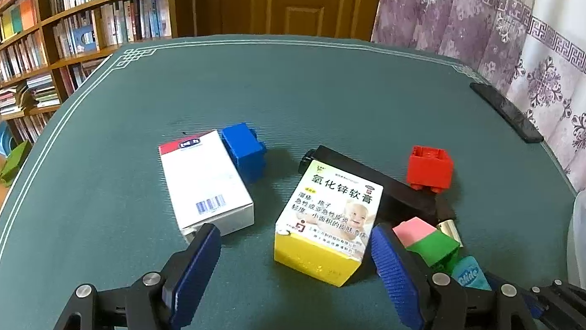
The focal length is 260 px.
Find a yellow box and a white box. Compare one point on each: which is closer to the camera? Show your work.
Yellow box: pixel (324, 225), depth: about 12.0 cm
White box: pixel (206, 187), depth: about 15.1 cm
Comparison: 12.0 < 15.1
Closer to the camera: yellow box
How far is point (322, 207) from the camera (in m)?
0.127
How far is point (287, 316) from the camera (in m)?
0.124
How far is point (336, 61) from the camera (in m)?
0.371
